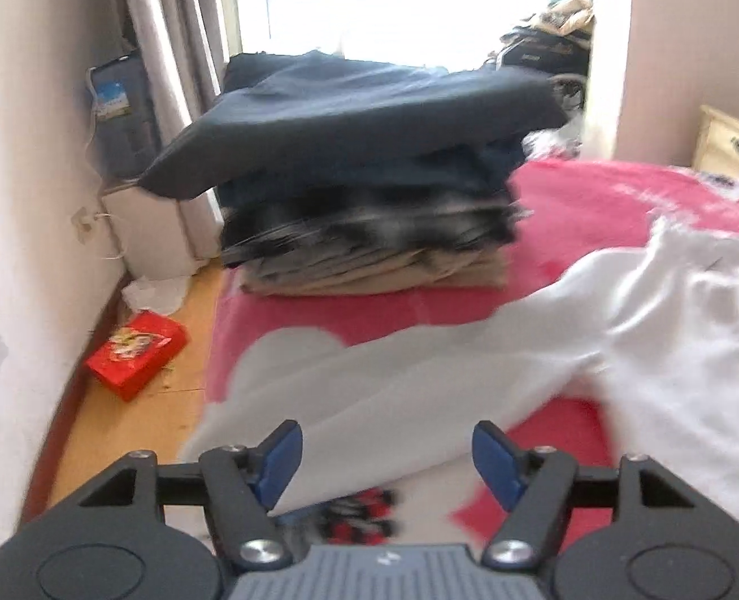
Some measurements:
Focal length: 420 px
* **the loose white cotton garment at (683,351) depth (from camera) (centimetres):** 26.9
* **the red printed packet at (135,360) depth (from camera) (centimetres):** 93.2
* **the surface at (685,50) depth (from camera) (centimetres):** 112.9
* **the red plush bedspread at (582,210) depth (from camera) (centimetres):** 47.5
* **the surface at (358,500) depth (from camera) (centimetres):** 21.1
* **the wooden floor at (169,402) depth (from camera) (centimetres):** 89.6
